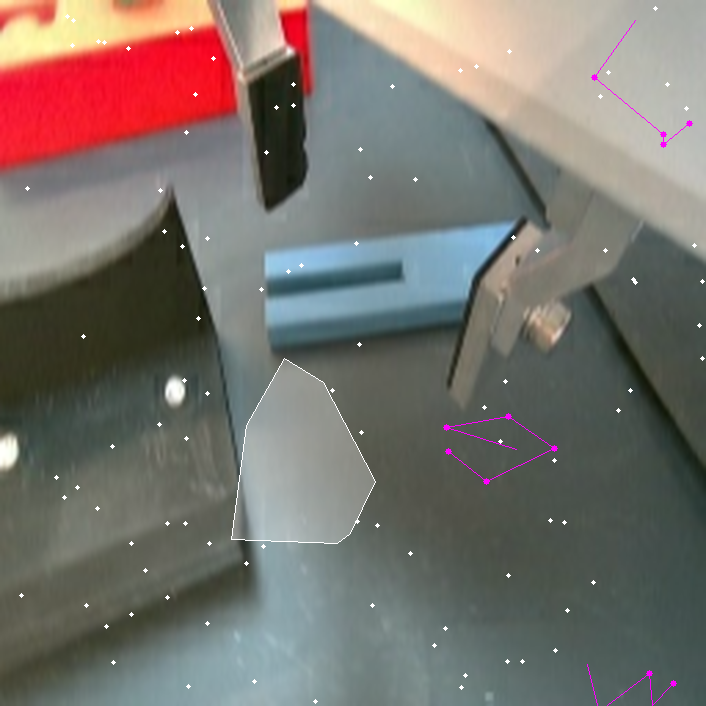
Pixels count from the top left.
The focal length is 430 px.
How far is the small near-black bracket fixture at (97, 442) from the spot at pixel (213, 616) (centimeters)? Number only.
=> 8.3
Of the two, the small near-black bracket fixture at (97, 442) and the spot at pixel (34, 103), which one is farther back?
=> spot at pixel (34, 103)
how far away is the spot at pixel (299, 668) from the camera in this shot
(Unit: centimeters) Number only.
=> 16.9
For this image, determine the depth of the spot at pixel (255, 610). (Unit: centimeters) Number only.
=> 17.8
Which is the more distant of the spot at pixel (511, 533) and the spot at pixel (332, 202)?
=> spot at pixel (332, 202)
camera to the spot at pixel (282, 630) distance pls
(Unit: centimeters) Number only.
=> 17.5
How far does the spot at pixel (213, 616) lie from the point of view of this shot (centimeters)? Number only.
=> 17.7
